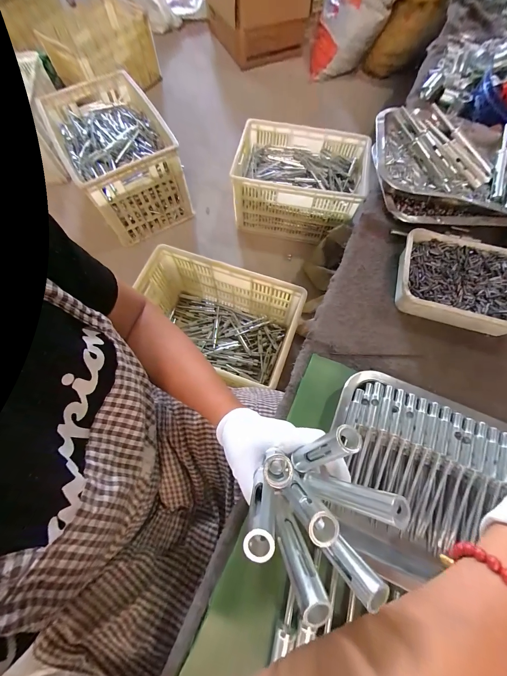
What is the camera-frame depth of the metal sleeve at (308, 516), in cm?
18.8
